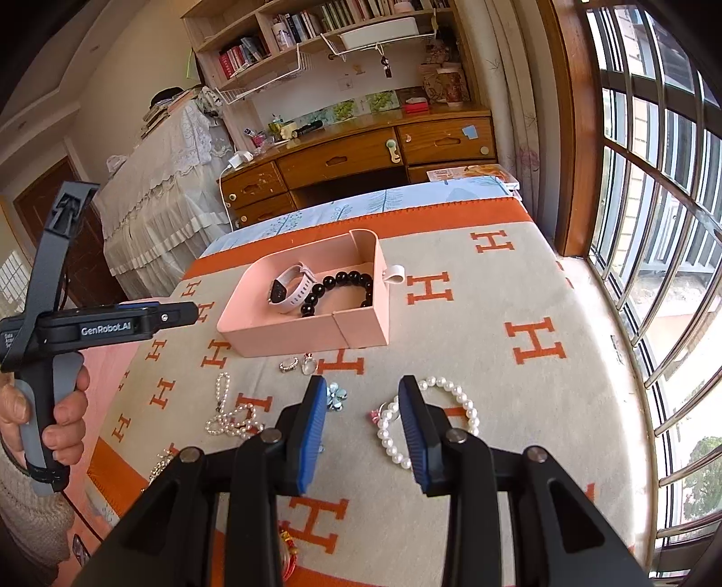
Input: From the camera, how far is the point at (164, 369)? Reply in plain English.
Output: The camera is separated from the point at (164, 369) by 12.8 in.
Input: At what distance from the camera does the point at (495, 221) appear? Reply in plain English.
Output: The z-distance from the camera to the point at (495, 221) is 12.9 in.
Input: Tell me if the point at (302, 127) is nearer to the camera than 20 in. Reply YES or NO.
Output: NO
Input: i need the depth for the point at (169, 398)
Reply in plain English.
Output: The camera is separated from the point at (169, 398) by 11.1 in.
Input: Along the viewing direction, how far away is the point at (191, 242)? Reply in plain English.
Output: The depth of the point at (191, 242) is 48.9 in.
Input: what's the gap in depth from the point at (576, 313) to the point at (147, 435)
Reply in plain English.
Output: The offset in depth of the point at (147, 435) relative to the point at (576, 313) is 1.8 in.
